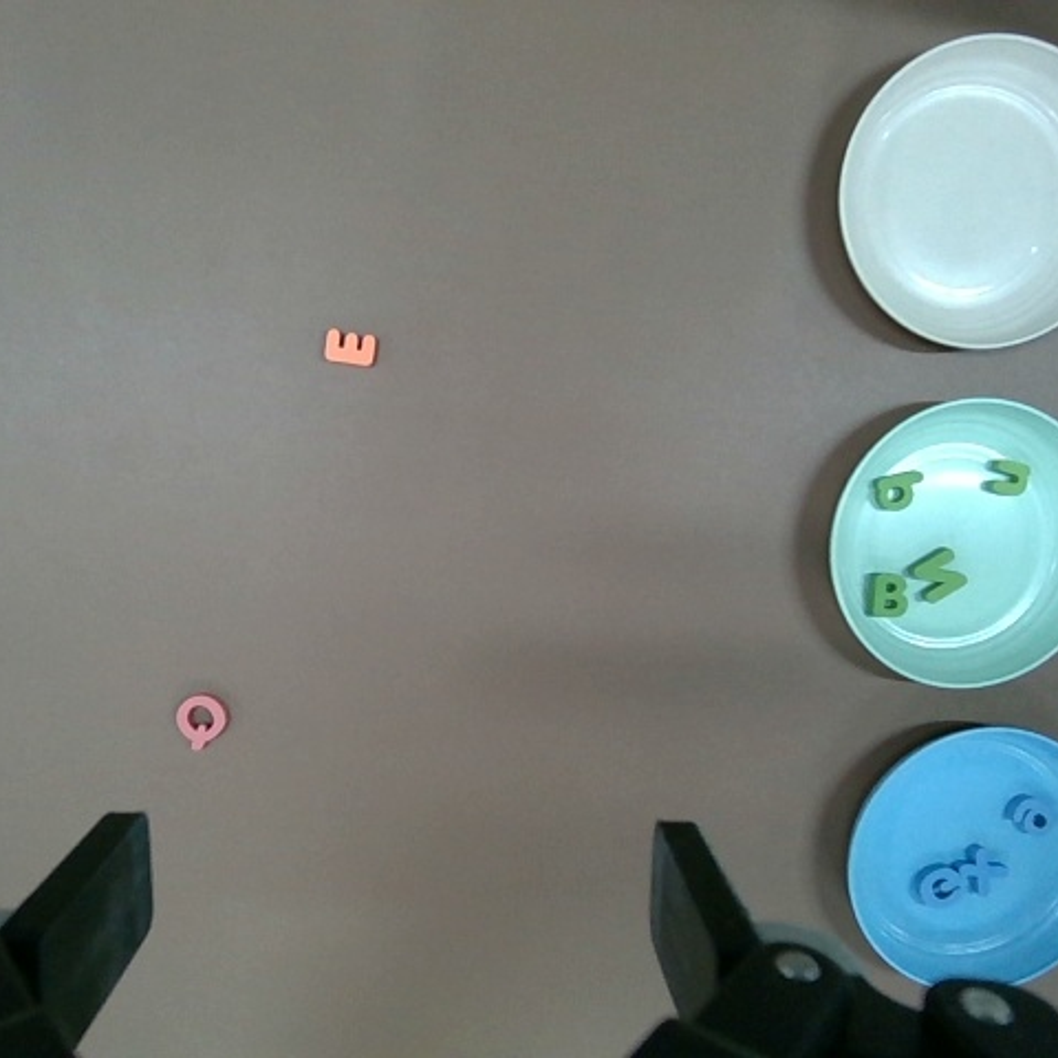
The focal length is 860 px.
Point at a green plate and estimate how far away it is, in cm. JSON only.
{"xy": [1045, 543], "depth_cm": 59.5}
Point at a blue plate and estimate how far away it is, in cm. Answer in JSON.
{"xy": [1045, 893], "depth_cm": 62.5}
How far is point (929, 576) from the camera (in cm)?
59.1
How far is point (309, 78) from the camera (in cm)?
54.4
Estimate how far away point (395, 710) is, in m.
0.59
